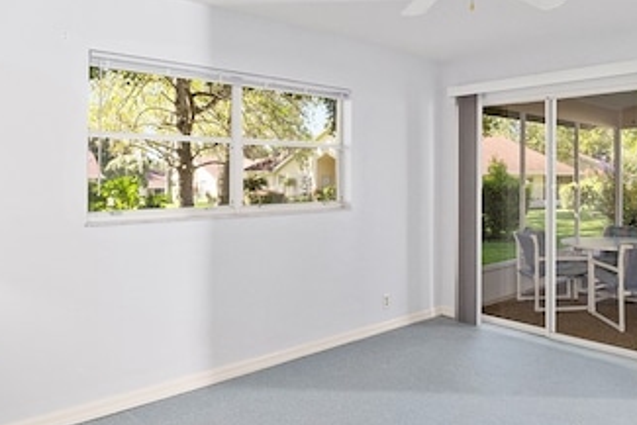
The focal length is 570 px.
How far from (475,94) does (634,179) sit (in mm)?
1587

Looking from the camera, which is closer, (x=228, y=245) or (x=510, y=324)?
(x=228, y=245)

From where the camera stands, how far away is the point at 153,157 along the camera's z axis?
3.84 m

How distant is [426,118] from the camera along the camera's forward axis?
5236mm

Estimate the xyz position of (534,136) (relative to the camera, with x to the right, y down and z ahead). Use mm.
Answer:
(1879, -666, 4645)

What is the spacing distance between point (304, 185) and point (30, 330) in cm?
205

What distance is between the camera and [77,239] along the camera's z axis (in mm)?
3453

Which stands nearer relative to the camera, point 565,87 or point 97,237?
point 97,237

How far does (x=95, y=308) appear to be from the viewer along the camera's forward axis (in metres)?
3.52

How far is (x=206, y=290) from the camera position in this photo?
3947 mm

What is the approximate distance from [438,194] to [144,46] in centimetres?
295

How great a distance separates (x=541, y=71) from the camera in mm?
4388

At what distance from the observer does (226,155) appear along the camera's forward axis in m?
4.16

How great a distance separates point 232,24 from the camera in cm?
397

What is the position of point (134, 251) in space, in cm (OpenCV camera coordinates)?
(-107, 23, 366)

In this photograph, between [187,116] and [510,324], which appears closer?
[187,116]

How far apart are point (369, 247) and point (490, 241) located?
119cm

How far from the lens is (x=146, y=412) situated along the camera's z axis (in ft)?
11.7

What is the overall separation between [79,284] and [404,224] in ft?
8.86

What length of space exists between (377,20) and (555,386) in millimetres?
2790

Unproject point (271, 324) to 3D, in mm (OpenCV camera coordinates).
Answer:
(-308, 805, 4261)
